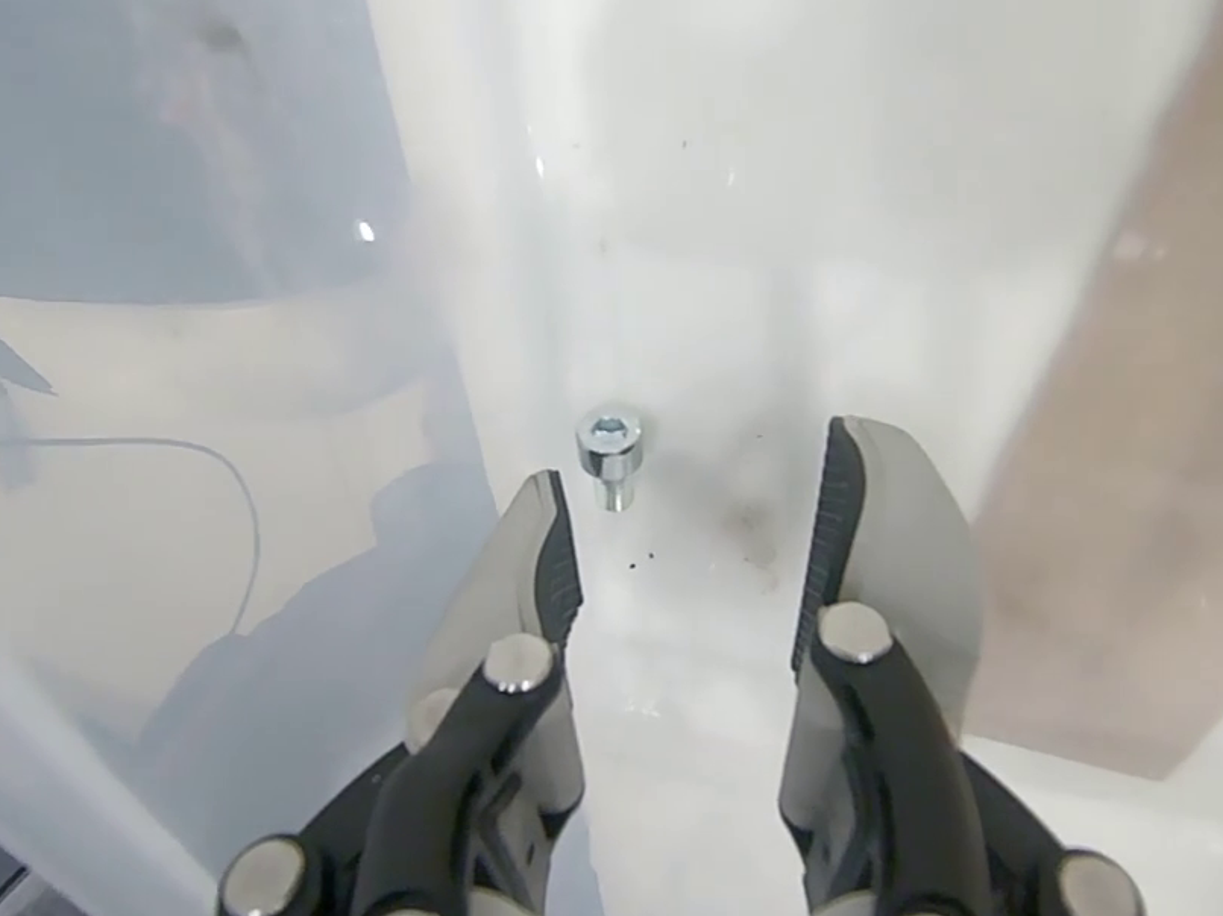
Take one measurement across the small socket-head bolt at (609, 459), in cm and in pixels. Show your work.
Actual size ≈ 2.0 cm
Edge pixels: (609, 407), (609, 510)
Apparent size = 510 - 407 = 103 px
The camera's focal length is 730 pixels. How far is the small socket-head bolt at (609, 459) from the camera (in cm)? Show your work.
Depth = focal length × actual size / apparent size = 730 × 2.0 / 103 = 14.2 cm
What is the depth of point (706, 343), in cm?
12.3
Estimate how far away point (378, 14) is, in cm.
10.1
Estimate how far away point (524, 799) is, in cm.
7.9
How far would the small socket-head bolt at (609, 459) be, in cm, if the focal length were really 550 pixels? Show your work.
Depth = focal length × actual size / apparent size = 550 × 2.0 / 103 = 10.7 cm
